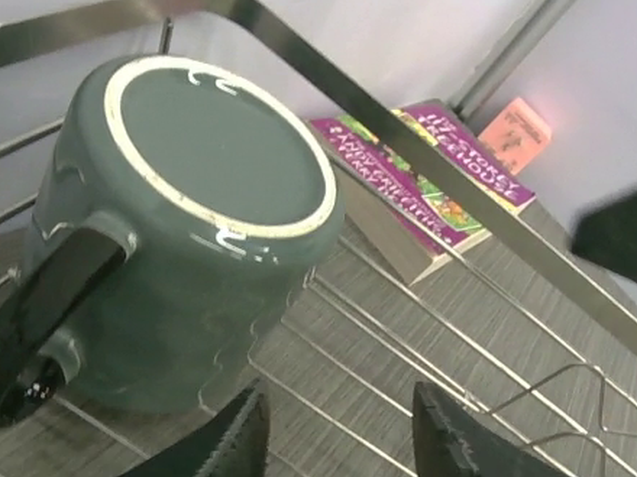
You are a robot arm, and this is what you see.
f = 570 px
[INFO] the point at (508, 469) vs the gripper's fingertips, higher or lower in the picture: lower
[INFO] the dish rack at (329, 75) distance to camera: 235 mm
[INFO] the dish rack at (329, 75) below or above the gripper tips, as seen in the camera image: above
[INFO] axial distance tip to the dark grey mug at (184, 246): 20 mm
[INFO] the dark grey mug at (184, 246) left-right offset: 39 mm left
